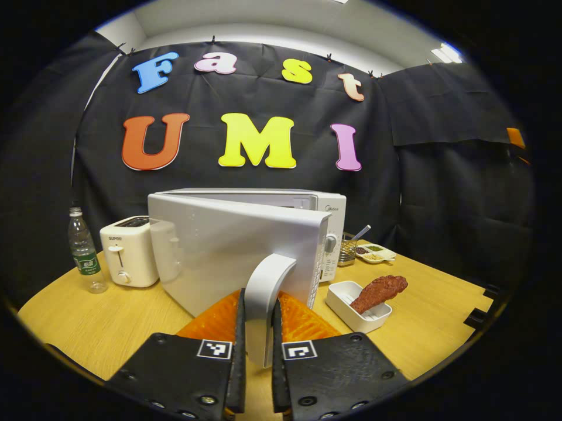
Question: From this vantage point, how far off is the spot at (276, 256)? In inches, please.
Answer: about 5.1 inches

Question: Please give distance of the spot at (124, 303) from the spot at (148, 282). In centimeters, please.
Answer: about 9.1 centimeters

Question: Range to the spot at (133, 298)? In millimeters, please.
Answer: about 256 millimeters

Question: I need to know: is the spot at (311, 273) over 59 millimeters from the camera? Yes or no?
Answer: yes

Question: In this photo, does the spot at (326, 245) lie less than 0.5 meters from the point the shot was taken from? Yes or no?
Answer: yes

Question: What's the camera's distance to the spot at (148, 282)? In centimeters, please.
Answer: about 31.3 centimeters

